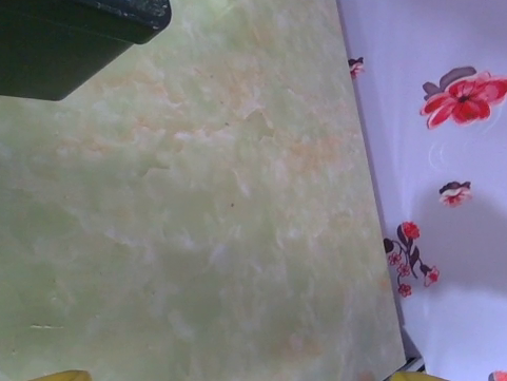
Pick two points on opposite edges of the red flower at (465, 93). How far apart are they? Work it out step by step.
True span ≈ 6.5 cm
Edges: (461, 79), (474, 121)
Span in pixels = √((474 − 461)² + (121 − 79)²) = 44 px
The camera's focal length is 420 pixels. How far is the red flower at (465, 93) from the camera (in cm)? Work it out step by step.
Distance = focal length × true span / span in pixels = 420 × 6.5 / 44 = 62.0 cm
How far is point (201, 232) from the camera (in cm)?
29.9
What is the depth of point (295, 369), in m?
0.357
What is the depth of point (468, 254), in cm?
59.9
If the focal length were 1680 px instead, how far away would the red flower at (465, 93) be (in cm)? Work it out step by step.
Distance = focal length × true span / span in pixels = 1680 × 6.5 / 44 = 248.2 cm
